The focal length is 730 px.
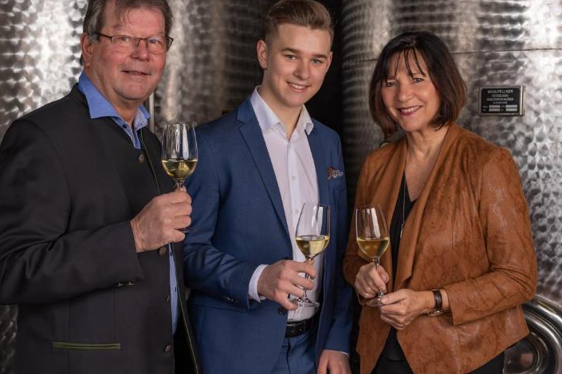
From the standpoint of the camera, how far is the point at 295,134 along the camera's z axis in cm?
242

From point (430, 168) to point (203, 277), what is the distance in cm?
77

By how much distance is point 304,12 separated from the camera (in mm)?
2301

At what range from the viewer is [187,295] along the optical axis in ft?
11.3

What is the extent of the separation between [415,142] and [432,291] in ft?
1.67

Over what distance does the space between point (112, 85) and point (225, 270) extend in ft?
2.03

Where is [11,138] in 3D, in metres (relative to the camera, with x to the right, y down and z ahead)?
(-0.68, -0.12, 1.84)

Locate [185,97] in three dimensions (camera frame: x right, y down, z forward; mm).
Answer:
(-462, -432, 3548)

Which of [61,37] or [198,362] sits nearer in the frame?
[198,362]

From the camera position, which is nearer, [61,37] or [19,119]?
[19,119]

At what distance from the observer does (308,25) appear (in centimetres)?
230

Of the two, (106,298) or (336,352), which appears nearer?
(106,298)

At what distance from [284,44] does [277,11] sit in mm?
114

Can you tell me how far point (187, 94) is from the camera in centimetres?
355

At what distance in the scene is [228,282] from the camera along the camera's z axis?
84.3 inches

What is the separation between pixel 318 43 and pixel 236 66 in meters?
1.42

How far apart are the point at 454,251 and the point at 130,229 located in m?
0.93

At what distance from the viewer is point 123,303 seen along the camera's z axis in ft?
6.17

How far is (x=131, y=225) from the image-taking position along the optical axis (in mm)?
1788

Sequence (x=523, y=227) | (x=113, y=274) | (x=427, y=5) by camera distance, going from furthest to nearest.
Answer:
(x=427, y=5) > (x=523, y=227) > (x=113, y=274)

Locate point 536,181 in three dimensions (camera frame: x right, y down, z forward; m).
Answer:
(1.02, -0.02, 2.94)

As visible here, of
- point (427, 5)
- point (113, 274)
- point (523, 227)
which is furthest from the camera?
point (427, 5)

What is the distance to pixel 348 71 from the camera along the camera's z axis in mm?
3488
